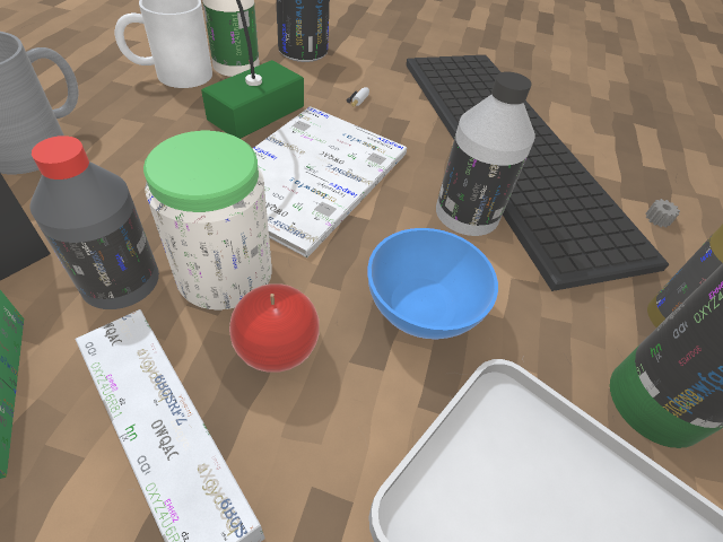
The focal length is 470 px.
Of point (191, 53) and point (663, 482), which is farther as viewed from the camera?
point (191, 53)

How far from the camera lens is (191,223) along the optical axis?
0.320 meters

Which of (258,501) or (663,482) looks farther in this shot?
(663,482)

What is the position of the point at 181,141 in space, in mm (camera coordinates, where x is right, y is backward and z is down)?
(-130, -343, -94)

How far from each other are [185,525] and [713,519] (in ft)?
1.126

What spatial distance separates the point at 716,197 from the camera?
56.9cm

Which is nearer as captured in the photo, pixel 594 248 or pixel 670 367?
pixel 670 367

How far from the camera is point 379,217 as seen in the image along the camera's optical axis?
49.5 centimetres

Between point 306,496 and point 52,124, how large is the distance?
0.452m

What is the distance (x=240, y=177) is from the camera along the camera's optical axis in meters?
0.323

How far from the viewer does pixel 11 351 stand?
13.78 inches

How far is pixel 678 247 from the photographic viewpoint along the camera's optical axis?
505mm

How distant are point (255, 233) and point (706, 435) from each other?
1.184 ft

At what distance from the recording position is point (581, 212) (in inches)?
19.77

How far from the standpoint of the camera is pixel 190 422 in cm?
30.4

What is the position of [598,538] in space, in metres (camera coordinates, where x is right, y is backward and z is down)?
(0.156, -0.312, 0.176)

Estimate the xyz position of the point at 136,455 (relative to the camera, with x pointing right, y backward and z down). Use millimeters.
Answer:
(-137, -288, 112)

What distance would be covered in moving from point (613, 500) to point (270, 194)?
393mm

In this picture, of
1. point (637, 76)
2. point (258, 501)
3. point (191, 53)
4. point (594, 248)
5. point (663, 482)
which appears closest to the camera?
point (258, 501)

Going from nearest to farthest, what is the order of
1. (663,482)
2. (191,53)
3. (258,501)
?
1. (258,501)
2. (663,482)
3. (191,53)

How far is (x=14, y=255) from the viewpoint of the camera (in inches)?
15.73

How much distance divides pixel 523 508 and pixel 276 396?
0.623 feet

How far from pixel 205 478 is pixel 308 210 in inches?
10.71
